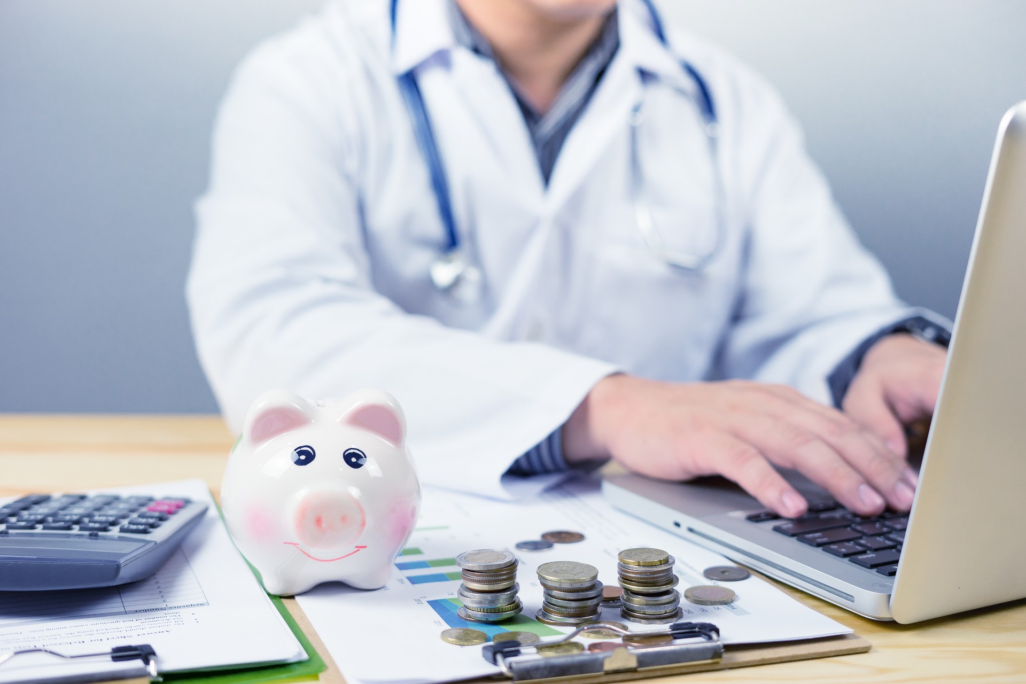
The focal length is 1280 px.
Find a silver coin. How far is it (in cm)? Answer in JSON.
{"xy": [650, 620], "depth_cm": 52.1}
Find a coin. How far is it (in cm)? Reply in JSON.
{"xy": [650, 587], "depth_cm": 52.8}
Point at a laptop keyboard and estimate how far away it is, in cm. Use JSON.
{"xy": [845, 534], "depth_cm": 60.9}
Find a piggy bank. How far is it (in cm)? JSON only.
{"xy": [321, 490], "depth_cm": 52.8}
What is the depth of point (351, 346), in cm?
81.1
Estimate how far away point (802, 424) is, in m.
0.695
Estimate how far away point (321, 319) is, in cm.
84.1
